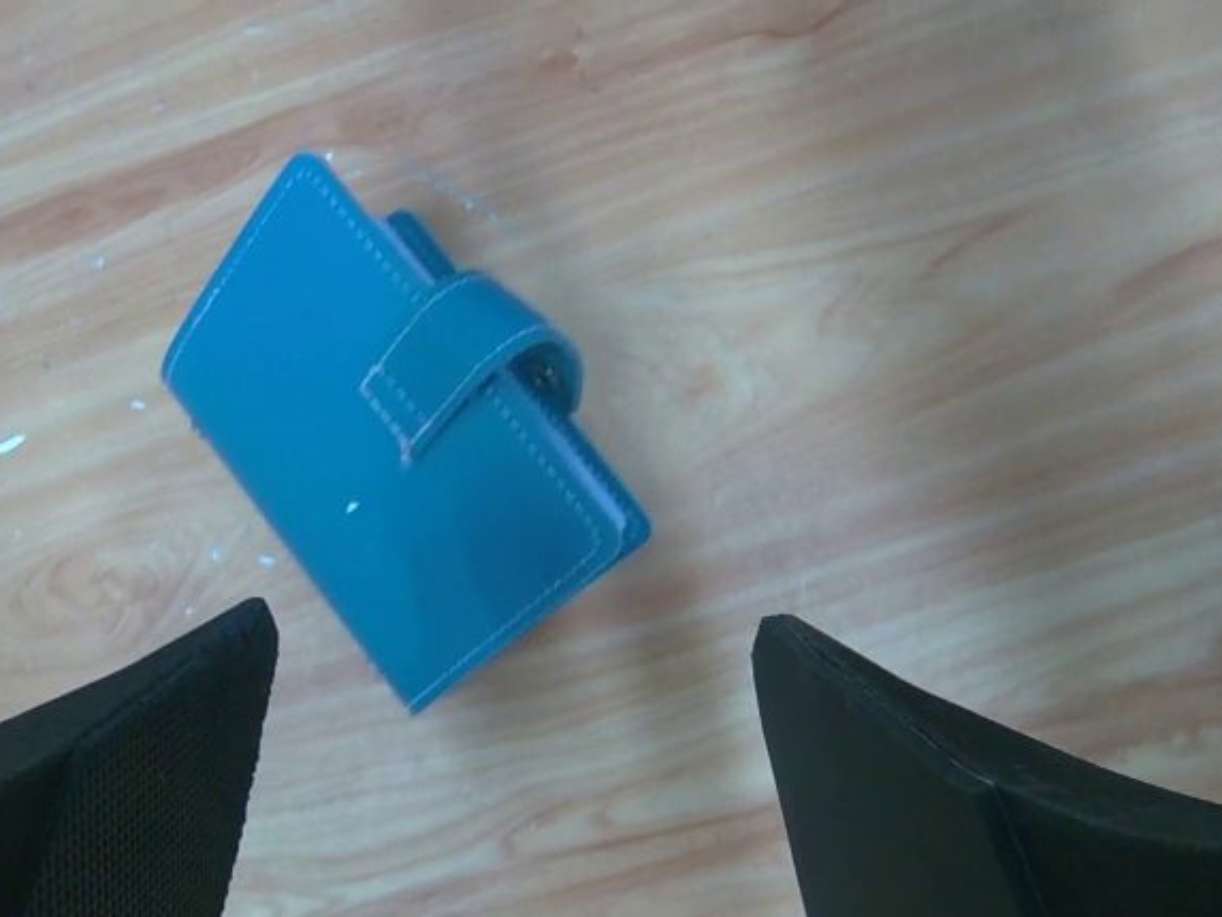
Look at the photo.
Query: open gripper how much for the wallet in centimeters? Digits only.
Result: 10.4
Query: Give the depth of the wallet relative to the camera. Report lengths in centimeters. Digits only.
Result: 18.9
